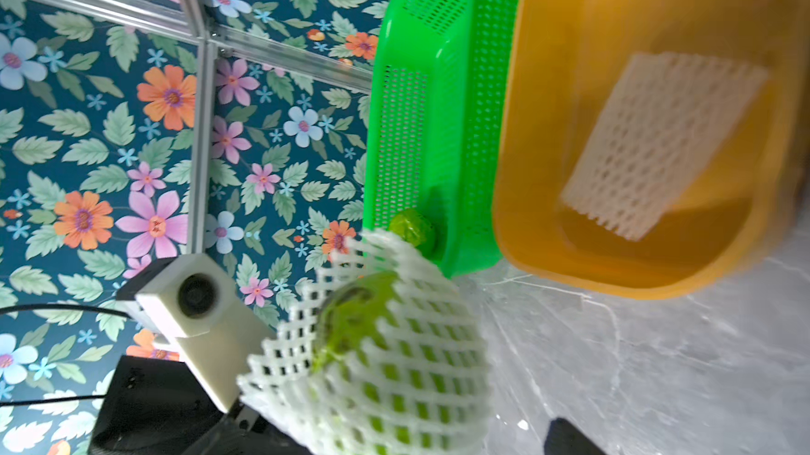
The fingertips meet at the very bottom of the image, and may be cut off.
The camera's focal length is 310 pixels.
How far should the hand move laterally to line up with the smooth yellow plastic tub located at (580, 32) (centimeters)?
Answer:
16.2 cm right
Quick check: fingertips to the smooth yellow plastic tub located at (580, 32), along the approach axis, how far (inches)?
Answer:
9.9 in
